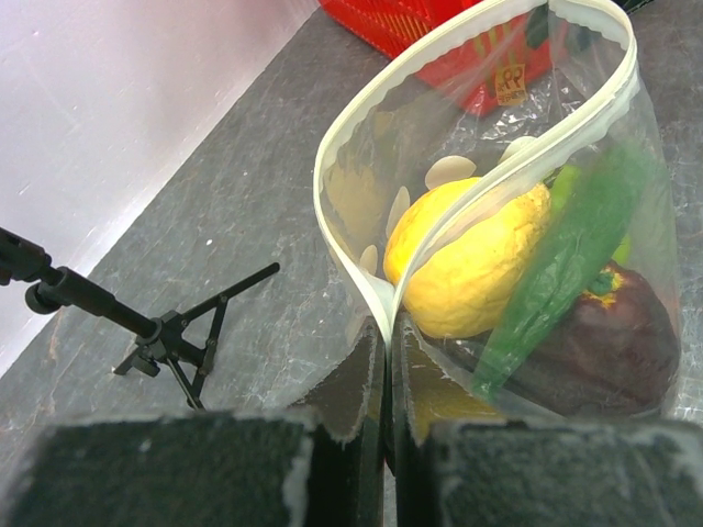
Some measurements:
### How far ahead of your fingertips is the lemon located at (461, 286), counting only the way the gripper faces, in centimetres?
roughly 3.1 centimeters

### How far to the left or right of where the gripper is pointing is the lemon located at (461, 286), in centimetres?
right by 2.8 centimeters

